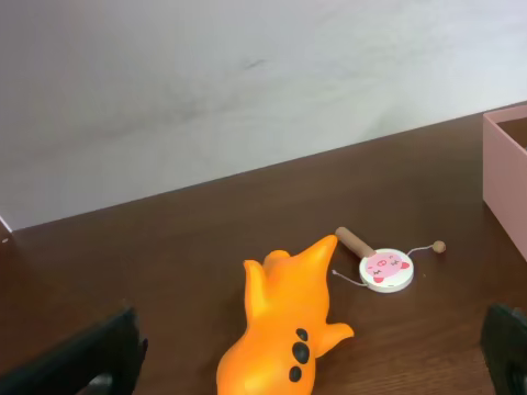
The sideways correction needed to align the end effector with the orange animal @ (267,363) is 3 centimetres to the left.
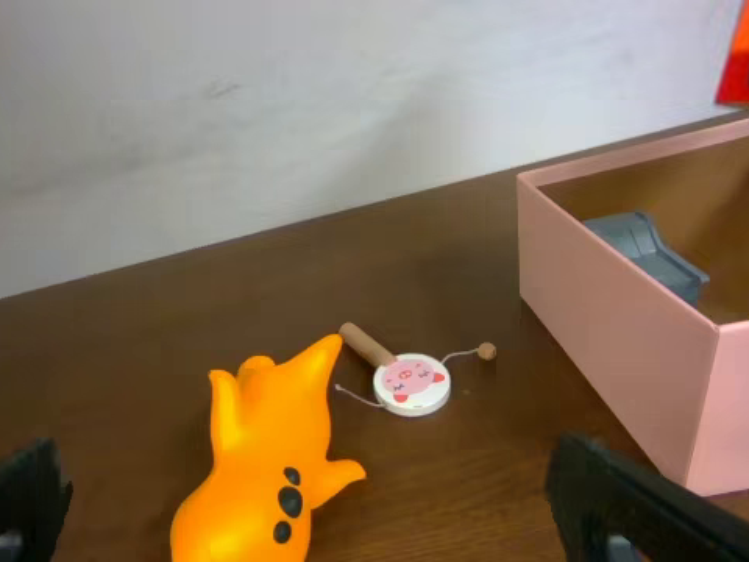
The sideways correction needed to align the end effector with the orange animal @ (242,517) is 3 centimetres to the left.
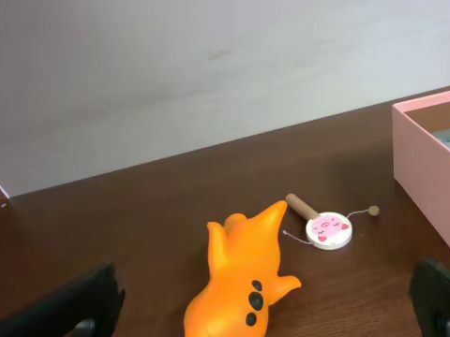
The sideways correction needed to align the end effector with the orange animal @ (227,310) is 3 centimetres to the left.
